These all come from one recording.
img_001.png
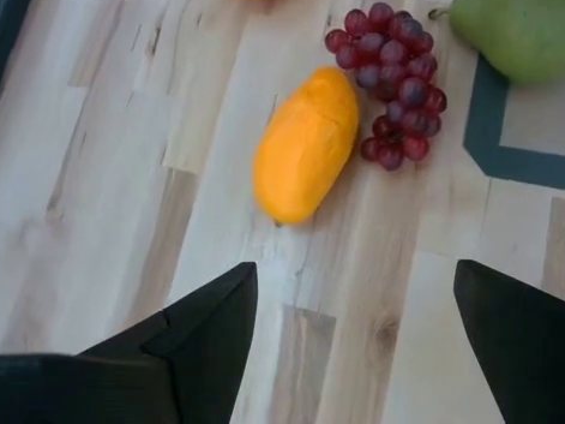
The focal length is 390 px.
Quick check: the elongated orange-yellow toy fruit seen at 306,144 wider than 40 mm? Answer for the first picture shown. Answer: yes
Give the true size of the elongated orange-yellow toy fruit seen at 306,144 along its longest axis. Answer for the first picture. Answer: close to 111 mm
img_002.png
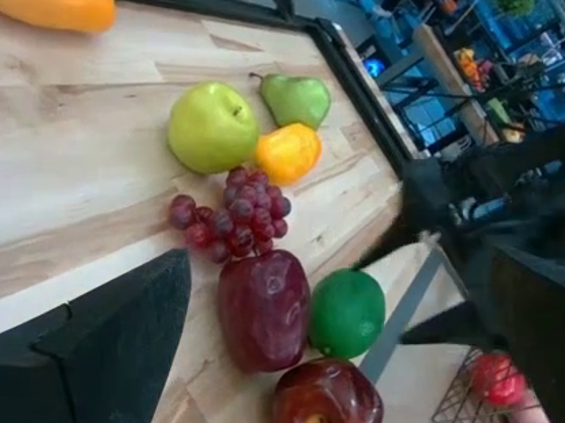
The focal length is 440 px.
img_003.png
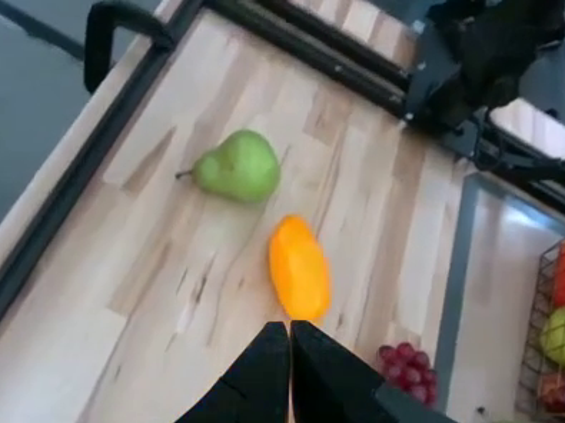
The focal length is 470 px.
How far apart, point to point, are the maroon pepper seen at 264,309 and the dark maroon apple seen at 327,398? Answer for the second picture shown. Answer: 71 mm
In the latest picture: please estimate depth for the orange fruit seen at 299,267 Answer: Around 460 mm.
